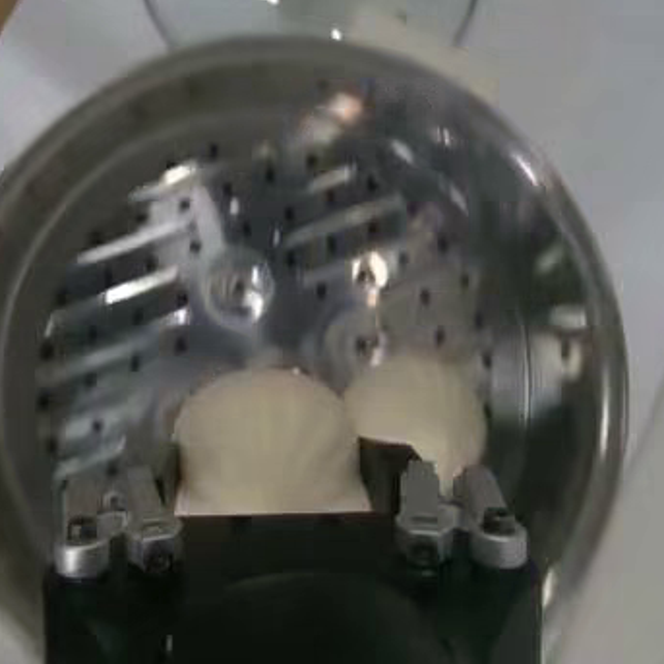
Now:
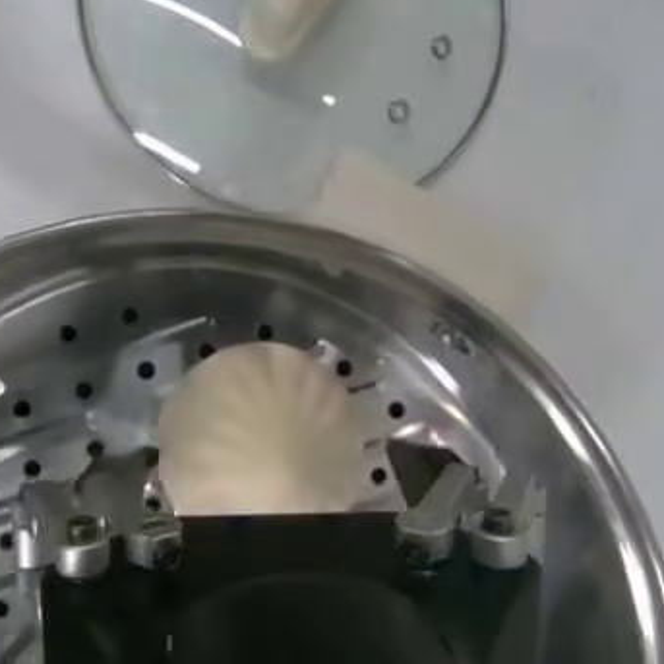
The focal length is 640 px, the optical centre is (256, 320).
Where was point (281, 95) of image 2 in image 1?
[301, 18]
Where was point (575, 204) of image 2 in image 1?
[551, 91]
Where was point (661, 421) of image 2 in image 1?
[636, 266]
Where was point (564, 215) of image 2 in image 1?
[542, 101]
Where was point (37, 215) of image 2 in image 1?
hidden
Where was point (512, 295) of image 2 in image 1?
hidden
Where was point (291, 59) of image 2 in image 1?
out of view
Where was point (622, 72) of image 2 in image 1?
out of view
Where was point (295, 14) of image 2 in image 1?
out of view
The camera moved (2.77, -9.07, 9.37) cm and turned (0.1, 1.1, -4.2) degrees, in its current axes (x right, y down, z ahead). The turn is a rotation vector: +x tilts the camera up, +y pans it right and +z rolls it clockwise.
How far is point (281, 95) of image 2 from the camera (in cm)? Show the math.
Match in image 1: (301, 18)
Lens distortion: small
Without the rotation = (301, 18) rotated by (-0.1, -1.1, 4.2) degrees = (311, 23)
Parallax in y = 23 - 95 = -72 px
Pixels from centre = 23 - 320 = -297 px
Depth = (focal length * move down - pixels from centre * move ahead) / parallax = (640 * (-9.07) - (-297) * 9.37) / (-72) = (-5804.8 - (-2782.89)) / (-72) = -3021.91 / (-72) = 42.0 cm
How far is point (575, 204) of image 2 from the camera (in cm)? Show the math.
Match in image 1: (551, 91)
Lens distortion: small
Without the rotation = (551, 91) rotated by (-0.1, -1.1, 4.2) degrees = (552, 116)
Parallax in y = 116 - 204 = -88 px
Pixels from centre = 116 - 320 = -204 px
Depth = (focal length * move down - pixels from centre * move ahead) / parallax = (640 * (-9.07) - (-204) * 9.37) / (-88) = (-5804.8 - (-1911.48)) / (-88) = -3893.32 / (-88) = 44.2 cm
